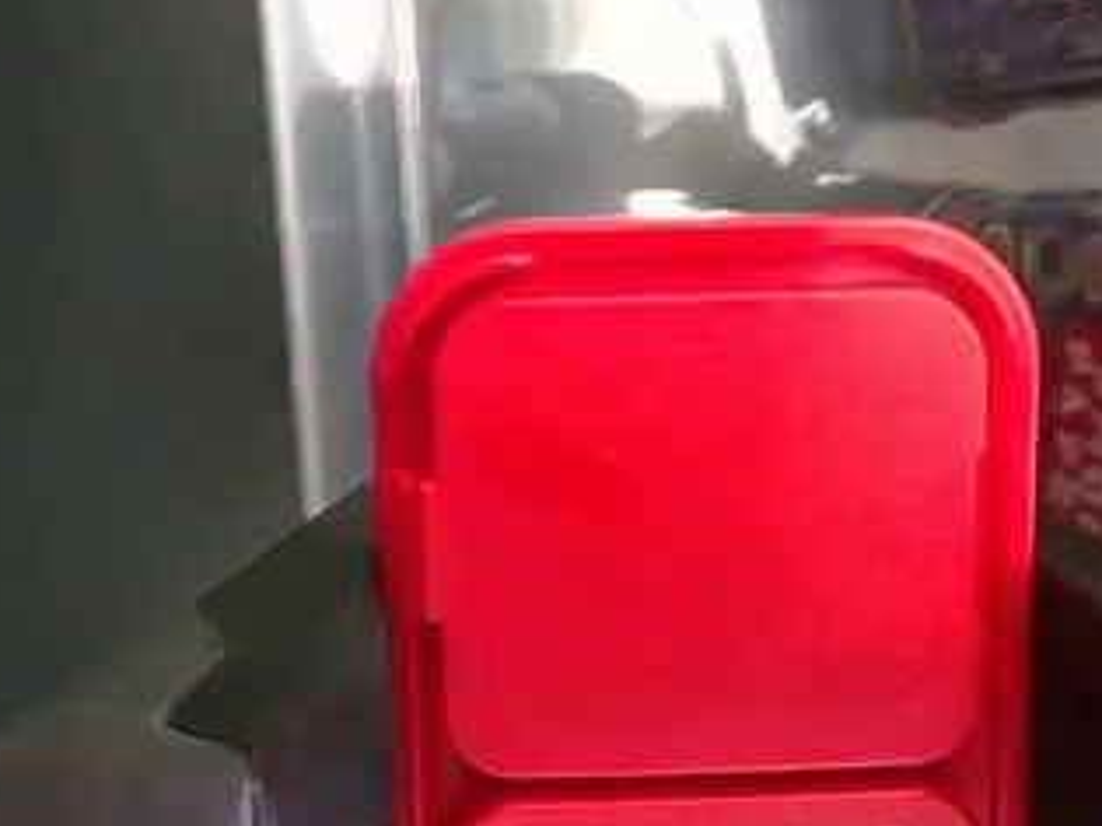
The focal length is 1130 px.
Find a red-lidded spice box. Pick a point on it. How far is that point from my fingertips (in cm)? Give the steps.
Where the fingertips would meet: pixel (692, 511), depth ≈ 10.9 cm
Red-lidded spice box: pixel (690, 575), depth ≈ 7.8 cm
Ahead = object depth - fingertip depth = 7.8 - 10.9 = -3.1 cm
Right of the fingertips ≈ -0.3 cm
Down from the fingertips ≈ -0.1 cm
Straight-line distance = √(ahead² + right² + down²) = √((-3.1)² + (-0.3)² + (-0.1)²) = 3.1 cm
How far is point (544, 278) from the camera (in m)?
0.077
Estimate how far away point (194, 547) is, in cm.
16.4
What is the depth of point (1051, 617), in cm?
8.0
